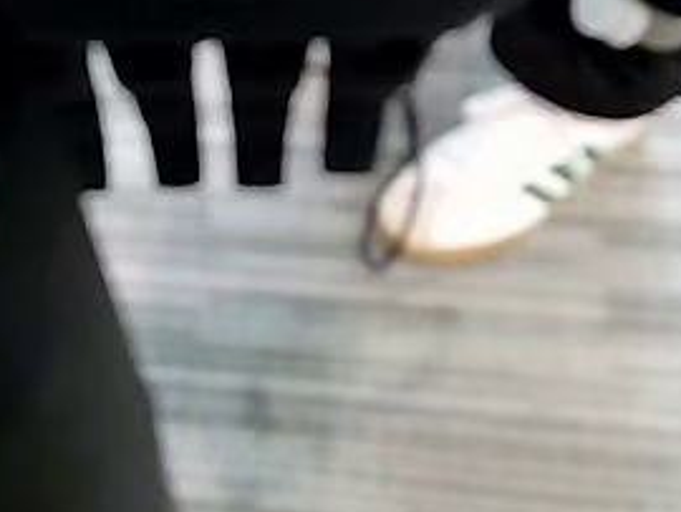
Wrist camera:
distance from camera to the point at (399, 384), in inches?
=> 22.6
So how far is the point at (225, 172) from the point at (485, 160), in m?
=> 0.217
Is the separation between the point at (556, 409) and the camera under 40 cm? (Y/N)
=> N.
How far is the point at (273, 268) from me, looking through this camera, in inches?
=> 23.8
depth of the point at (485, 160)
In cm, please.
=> 64.1
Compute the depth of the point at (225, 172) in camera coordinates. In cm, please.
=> 63.5
